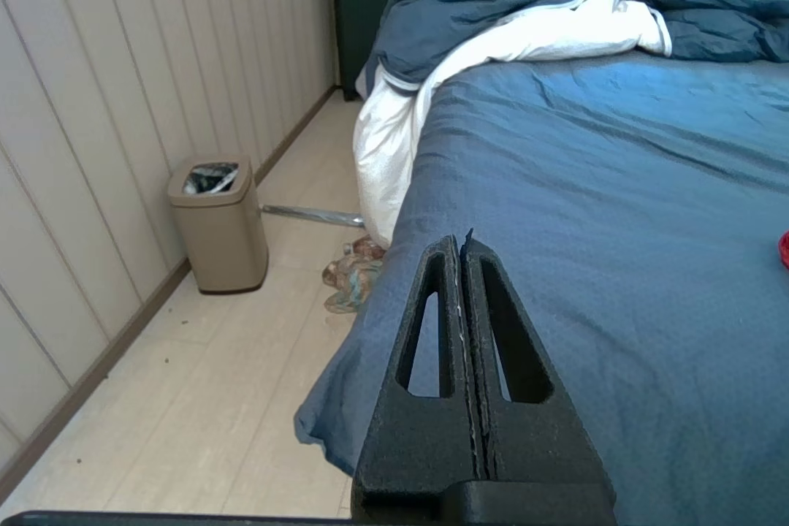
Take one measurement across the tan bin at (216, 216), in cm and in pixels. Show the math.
Actual size ≈ 31.5 cm
Edge pixels: (206, 157), (231, 293)
Apparent size = sqrt((231 - 206)^2 + (293 - 157)^2) = 138 px
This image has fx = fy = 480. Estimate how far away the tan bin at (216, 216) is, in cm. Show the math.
Distance = focal length * actual size / apparent size = 480 * 31.5 / 138 = 109.6 cm
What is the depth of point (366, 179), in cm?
98.0
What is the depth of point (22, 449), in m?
0.80
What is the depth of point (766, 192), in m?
0.54
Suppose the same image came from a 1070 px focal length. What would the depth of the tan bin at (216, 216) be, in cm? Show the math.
Distance = focal length * actual size / apparent size = 1070 * 31.5 / 138 = 244.2 cm
